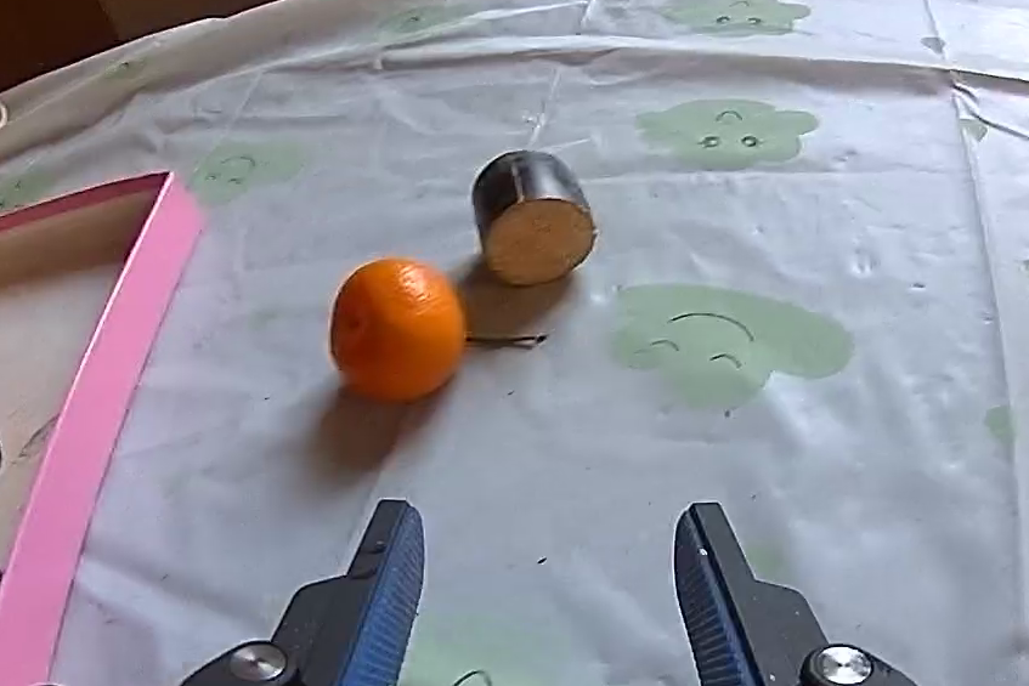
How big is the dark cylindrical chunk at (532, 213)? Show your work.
Actual span ≈ 4.2 cm
Opposite edges: (520, 151), (546, 282)
Span in the image = √((546 - 520)² + (282 - 151)²) = 134 px
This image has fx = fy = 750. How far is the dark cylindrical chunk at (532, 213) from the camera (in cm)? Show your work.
Distance from the camera = focal length · actual span / span in the image = 750 · 4.2 / 134 = 23.5 cm
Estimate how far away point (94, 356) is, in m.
0.216
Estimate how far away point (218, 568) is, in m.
0.189
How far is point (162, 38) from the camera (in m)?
0.450
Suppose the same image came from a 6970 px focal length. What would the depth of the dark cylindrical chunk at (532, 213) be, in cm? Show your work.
Distance from the camera = focal length · actual span / span in the image = 6970 · 4.2 / 134 = 218.5 cm
